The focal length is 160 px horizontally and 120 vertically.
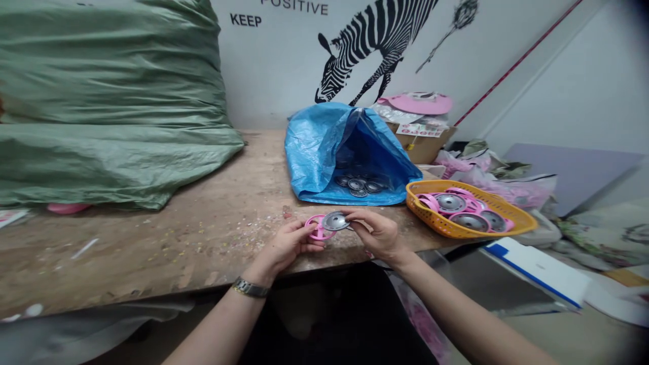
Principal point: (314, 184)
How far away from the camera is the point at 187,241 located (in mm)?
343

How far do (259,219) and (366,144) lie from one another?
0.590m

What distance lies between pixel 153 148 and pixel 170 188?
0.640 ft

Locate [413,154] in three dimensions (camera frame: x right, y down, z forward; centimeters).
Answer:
(69.5, -27.8, 113.4)

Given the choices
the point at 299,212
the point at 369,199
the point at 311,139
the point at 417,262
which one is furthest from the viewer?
the point at 311,139

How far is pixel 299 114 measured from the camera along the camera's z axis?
2.635 ft

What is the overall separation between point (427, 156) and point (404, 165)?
0.856 m

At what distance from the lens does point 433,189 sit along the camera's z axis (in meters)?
0.498

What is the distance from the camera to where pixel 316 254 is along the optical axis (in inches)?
13.02

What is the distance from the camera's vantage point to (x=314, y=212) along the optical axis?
1.461 feet

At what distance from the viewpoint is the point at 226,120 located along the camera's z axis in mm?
805

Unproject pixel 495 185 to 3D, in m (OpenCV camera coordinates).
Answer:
(1.039, 0.010, 0.928)

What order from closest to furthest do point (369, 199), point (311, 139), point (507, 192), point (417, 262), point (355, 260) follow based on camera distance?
1. point (417, 262)
2. point (355, 260)
3. point (369, 199)
4. point (311, 139)
5. point (507, 192)

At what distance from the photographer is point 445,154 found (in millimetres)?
1164

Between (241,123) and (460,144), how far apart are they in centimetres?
236.2

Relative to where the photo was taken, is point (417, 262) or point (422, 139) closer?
point (417, 262)

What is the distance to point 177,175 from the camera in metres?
0.491

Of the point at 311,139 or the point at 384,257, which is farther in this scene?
the point at 311,139

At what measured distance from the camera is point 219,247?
33.4 centimetres

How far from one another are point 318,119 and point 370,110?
0.271 metres

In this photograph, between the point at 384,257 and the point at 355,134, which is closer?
the point at 384,257

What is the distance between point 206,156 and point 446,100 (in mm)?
1467

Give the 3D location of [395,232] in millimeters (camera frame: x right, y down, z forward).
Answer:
(125, 99, 251)
